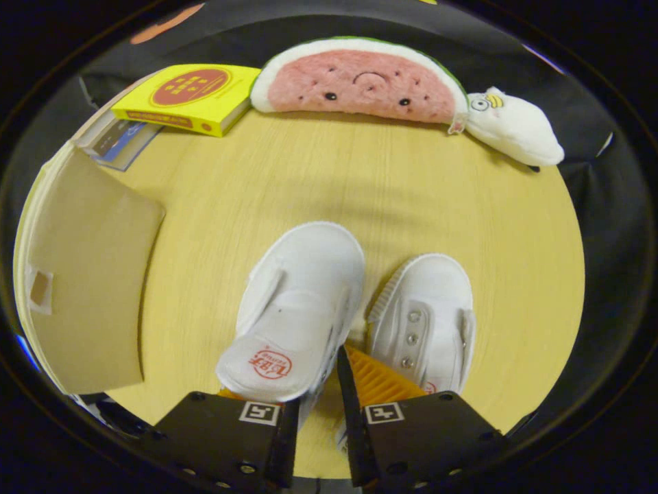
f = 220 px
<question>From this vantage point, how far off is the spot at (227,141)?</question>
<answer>Relative to the camera, the spot at (227,141) sits at a depth of 24.6 centimeters.</answer>
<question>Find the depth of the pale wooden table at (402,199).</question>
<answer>Relative to the camera, the pale wooden table at (402,199) sits at a depth of 22.0 centimeters.</answer>
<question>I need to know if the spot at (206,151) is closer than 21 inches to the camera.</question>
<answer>Yes.</answer>
